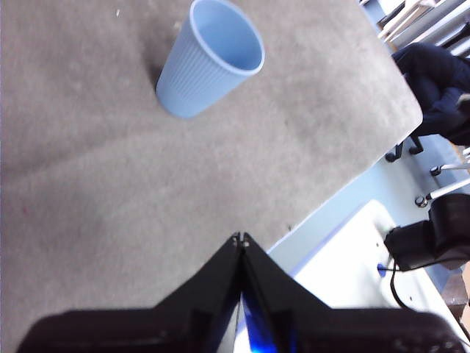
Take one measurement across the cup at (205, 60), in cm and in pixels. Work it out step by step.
Physical span ≈ 7.3 cm
Edge pixels: (173, 46), (246, 78)
Span in pixels = √((246 − 173)² + (78 − 46)²) = 80 px
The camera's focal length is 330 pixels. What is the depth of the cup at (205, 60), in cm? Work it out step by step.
Distance from the camera = focal length × physical span ÷ span in pixels = 330 × 7.3 ÷ 80 = 30.1 cm
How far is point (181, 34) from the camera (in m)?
0.301
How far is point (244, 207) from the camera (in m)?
0.383
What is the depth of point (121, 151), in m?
0.319
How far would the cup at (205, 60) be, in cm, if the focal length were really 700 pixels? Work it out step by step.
Distance from the camera = focal length × physical span ÷ span in pixels = 700 × 7.3 ÷ 80 = 63.9 cm
